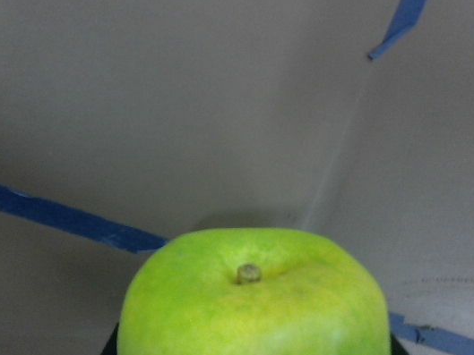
- Robot, how far up or down in your own frame do you need to shift to line up with the yellow-green apple?
A) up by 2.9 cm
B) down by 2.9 cm
- A
- left/right distance from the fingertips to the yellow-green apple
- left by 0.6 cm
